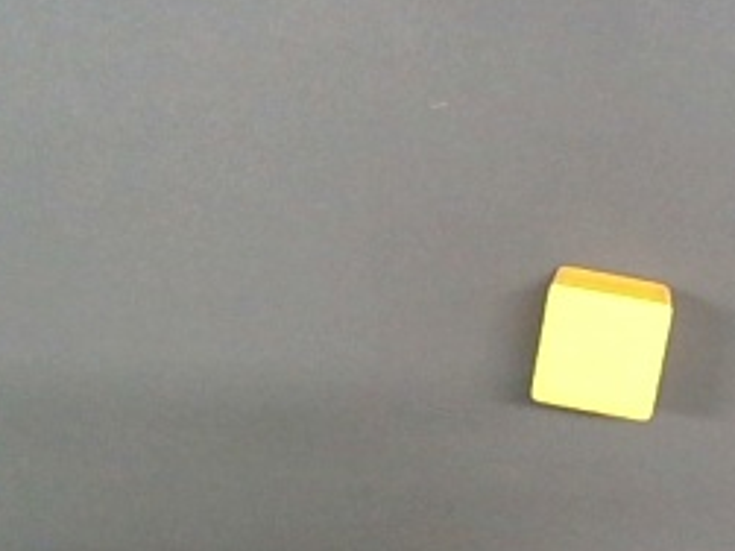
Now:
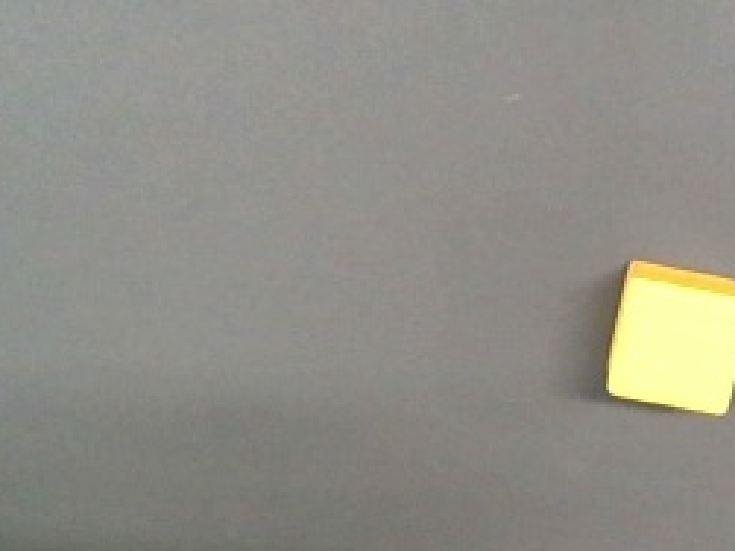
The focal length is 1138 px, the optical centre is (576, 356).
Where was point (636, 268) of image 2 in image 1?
[564, 274]
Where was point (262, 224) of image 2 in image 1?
[196, 233]
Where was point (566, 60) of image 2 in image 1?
[491, 66]
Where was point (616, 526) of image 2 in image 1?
[553, 530]
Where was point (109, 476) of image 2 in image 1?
[55, 482]
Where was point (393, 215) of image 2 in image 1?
[325, 223]
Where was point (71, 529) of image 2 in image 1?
[20, 534]
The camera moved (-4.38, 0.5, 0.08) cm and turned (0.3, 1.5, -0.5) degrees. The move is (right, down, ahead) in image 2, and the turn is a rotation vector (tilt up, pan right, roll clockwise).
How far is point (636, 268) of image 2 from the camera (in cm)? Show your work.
Match in image 1: (564, 274)
Lens distortion: small
Without the rotation = (564, 274) rotated by (-0.3, -1.5, 0.5) degrees = (535, 280)
Parallax in x = 535 - 636 = -101 px
Pixels from centre = 535 - 576 = -41 px
Depth = (focal length * move right - pixels from centre * move ahead) / parallax = (1138 * (-4.38) - (-41) * 0.08) / (-101) = (-4984.44 - (-3.28)) / (-101) = -4981.16 / (-101) = 49.3 cm
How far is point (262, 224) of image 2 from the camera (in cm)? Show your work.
Match in image 1: (196, 233)
Lens distortion: small
Without the rotation = (196, 233) rotated by (-0.3, -1.5, 0.5) degrees = (164, 234)
Parallax in x = 164 - 262 = -98 px
Pixels from centre = 164 - 576 = -412 px
Depth = (focal length * move right - pixels from centre * move ahead) / parallax = (1138 * (-4.38) - (-412) * 0.08) / (-98) = (-4984.44 - (-32.96)) / (-98) = -4951.48 / (-98) = 50.5 cm
